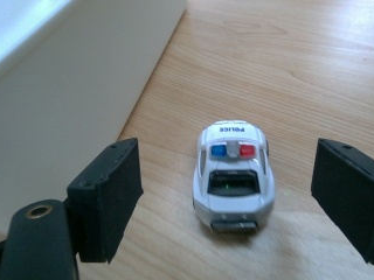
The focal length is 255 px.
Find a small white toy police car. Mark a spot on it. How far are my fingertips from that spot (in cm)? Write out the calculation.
Where the fingertips would meet: at (223, 159), depth ~ 11.2 cm
Small white toy police car: at (233, 175), depth ~ 11.9 cm
Ahead = object depth - fingertip depth = 11.9 - 11.2 = 0.7 cm
Right of the fingertips ~ 0.5 cm
Down from the fingertips ~ 0.8 cm
Total distance = sqrt(ahead**2 + right**2 + down**2) = sqrt(0.7**2 + 0.5**2 + 0.8**2) = 1.2 cm
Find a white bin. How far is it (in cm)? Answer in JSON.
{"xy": [44, 87], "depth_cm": 10.3}
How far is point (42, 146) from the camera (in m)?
0.111
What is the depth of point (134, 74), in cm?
17.8
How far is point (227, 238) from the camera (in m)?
0.133
